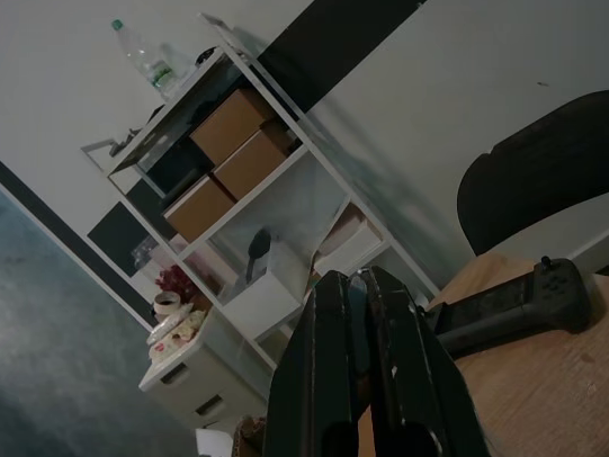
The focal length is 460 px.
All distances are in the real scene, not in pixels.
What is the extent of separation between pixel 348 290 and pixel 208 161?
129.7cm

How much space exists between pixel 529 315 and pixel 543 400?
0.079 m

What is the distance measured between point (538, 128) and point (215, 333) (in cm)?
101.8

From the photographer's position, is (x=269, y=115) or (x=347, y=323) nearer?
(x=347, y=323)

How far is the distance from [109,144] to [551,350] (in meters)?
1.418

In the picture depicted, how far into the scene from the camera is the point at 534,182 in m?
0.876

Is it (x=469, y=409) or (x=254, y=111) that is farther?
(x=254, y=111)

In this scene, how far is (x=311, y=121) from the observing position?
142.5cm

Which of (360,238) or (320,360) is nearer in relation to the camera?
(320,360)

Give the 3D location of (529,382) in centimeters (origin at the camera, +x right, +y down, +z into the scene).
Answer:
(21.3, 14.5, 42.8)

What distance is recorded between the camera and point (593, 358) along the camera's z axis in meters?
0.394

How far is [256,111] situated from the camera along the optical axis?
4.014ft

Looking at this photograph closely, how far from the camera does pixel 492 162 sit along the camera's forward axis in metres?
0.926

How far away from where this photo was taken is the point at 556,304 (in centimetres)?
41.7

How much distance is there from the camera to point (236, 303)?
1.334 metres

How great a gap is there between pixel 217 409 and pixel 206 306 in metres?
0.313

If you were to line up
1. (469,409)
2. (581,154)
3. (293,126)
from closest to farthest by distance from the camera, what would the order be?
(469,409), (581,154), (293,126)

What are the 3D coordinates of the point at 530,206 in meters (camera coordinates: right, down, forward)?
(0.444, -0.043, 0.885)

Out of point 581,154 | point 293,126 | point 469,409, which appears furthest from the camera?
point 293,126

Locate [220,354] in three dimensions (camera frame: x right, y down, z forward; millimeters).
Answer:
(-245, 364, 1333)

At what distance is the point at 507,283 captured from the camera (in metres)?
0.509

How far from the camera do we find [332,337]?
0.257 feet

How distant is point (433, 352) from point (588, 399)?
15.09 inches
